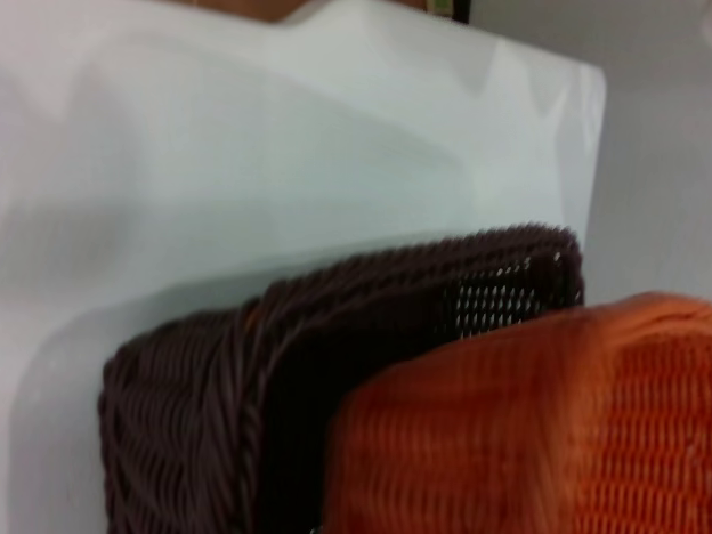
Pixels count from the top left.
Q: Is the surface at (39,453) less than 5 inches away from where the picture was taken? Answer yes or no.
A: no
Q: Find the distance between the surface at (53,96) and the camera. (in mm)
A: 239 millimetres
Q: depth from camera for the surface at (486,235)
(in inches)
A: 12.8 inches
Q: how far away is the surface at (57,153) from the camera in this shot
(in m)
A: 0.244 metres
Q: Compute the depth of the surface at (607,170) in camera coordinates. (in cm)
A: 147.3 centimetres
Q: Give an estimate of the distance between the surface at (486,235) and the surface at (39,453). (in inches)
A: 8.2 inches
